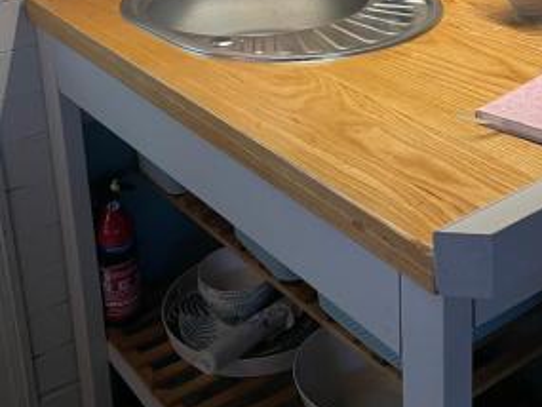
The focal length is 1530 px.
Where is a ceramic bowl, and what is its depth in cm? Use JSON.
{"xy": [231, 286], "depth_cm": 282.2}
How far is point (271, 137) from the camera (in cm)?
208.3
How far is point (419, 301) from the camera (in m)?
1.899
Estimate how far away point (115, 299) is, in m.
2.792
